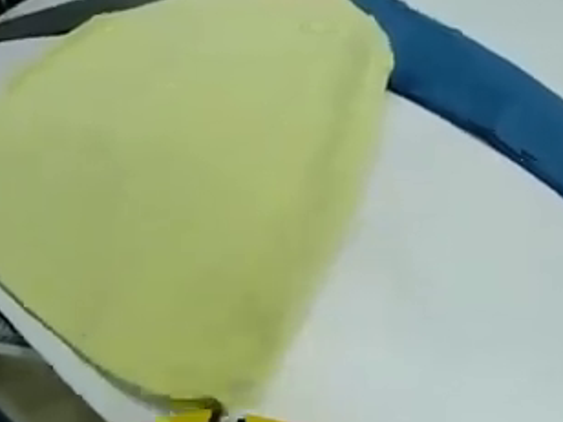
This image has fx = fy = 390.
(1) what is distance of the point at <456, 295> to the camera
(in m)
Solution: 0.156 meters
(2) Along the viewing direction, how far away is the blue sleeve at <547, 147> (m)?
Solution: 0.212 meters
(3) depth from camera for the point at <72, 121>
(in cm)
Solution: 25.0 centimeters
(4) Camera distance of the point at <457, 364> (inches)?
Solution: 5.4 inches
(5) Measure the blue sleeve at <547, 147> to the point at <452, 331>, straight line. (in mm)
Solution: 157 millimeters
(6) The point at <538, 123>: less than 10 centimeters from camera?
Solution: no
